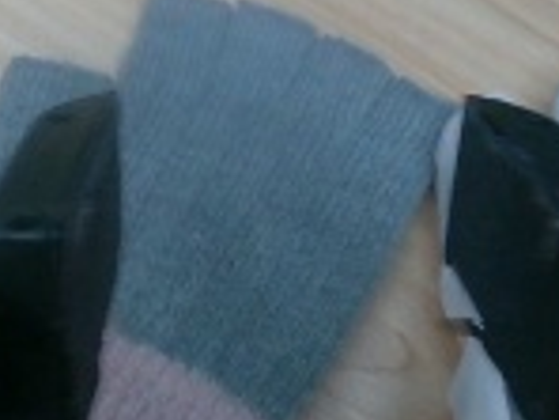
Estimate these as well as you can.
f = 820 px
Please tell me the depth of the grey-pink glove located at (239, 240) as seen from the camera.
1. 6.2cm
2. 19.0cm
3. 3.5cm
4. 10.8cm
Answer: 2
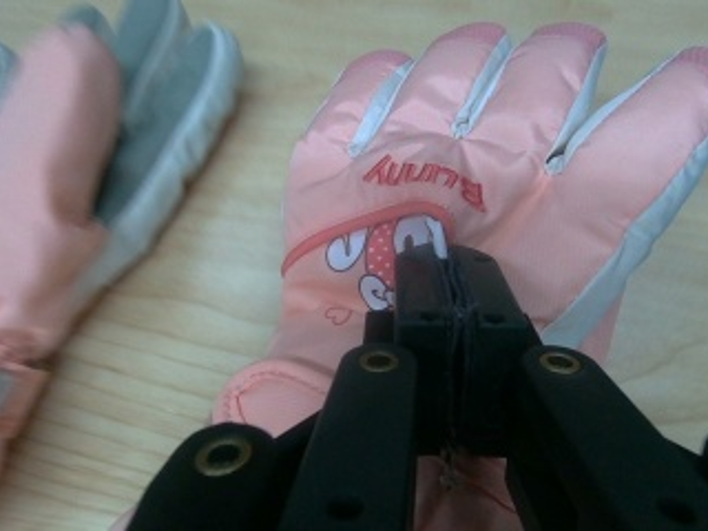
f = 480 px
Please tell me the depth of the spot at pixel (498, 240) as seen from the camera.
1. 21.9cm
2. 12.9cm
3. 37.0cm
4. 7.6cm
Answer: 2
